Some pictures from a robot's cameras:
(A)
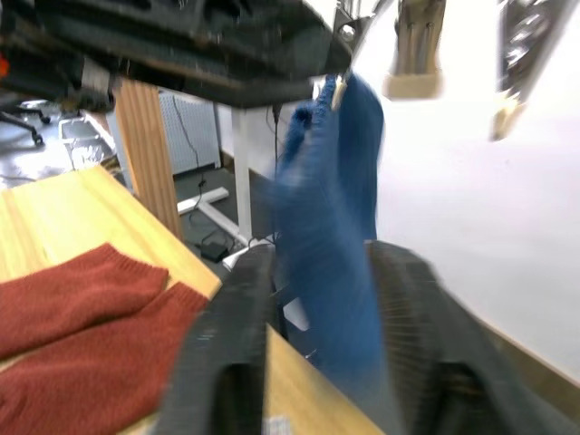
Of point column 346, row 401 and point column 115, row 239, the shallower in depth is point column 346, row 401.
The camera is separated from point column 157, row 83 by 11.0 cm.
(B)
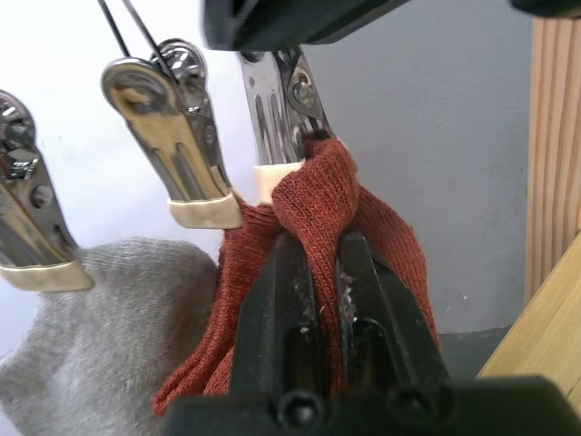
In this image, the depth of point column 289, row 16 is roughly 6.5 cm.
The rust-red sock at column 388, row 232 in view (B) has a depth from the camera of 10.2 cm.
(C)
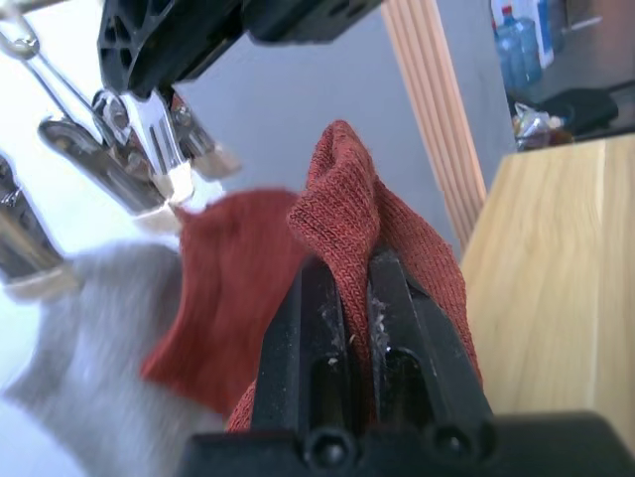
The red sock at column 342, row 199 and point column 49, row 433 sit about 12.9 cm from each other.
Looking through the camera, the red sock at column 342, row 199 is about 8.8 cm away.
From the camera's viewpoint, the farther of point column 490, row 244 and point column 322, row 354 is point column 490, row 244.
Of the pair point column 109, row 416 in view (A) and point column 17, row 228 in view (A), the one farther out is point column 17, row 228 in view (A).
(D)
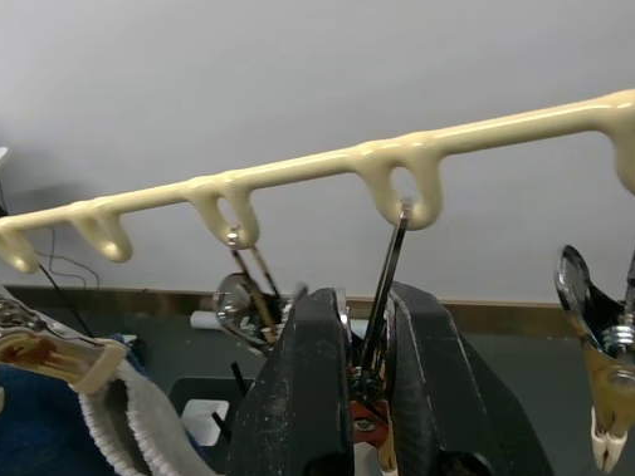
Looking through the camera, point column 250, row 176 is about 10.7 cm away.
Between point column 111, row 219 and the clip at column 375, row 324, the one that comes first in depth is the clip at column 375, row 324.
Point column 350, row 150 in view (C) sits 10.2 cm from the camera.
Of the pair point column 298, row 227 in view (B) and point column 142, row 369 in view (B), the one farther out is point column 142, row 369 in view (B).
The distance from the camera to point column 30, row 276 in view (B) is 10.6 cm.
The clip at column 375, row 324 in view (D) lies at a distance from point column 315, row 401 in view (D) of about 2.9 cm.
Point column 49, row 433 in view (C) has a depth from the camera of 13.0 cm.
